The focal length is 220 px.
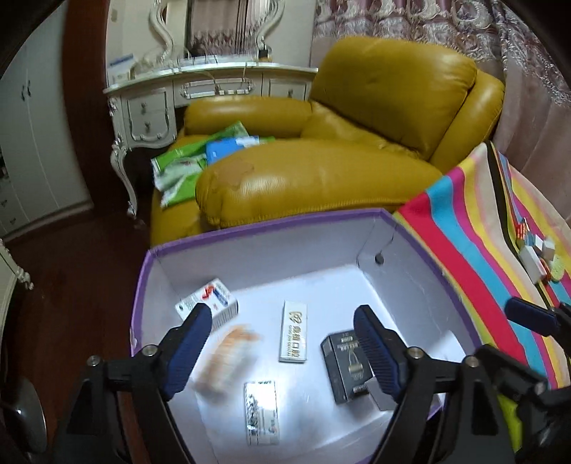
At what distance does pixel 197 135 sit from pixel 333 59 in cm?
62.5

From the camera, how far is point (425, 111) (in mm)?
395

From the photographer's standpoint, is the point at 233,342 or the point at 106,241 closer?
the point at 233,342

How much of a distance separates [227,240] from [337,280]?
0.186 metres

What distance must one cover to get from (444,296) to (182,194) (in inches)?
21.14

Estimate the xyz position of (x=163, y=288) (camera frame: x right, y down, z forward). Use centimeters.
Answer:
(-13.5, 4.9, 22.3)

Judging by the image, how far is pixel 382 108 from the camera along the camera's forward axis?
513 mm

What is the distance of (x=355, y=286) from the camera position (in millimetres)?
330

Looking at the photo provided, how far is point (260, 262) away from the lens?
0.920ft

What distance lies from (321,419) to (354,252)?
24.8 cm

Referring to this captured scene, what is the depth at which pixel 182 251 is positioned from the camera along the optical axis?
0.722ft

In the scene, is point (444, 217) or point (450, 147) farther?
point (450, 147)

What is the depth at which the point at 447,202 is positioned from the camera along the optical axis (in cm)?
29.7

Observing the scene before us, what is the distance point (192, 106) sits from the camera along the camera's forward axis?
707 mm

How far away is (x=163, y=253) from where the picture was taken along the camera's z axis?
211 mm

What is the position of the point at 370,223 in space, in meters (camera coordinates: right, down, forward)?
(0.124, -0.030, 0.291)

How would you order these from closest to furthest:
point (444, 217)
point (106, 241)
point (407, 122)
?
point (444, 217), point (407, 122), point (106, 241)

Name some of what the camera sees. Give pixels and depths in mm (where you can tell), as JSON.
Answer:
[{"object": "flat printed packet", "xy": [261, 412], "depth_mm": 179}, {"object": "blurred orange-and-white packet", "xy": [228, 357], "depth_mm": 216}, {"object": "white ornate dresser", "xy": [171, 100], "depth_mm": 792}, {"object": "striped cloth", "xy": [478, 246]}, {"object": "long white carton", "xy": [294, 332], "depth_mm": 255}, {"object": "mustard leather armchair", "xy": [357, 143]}]
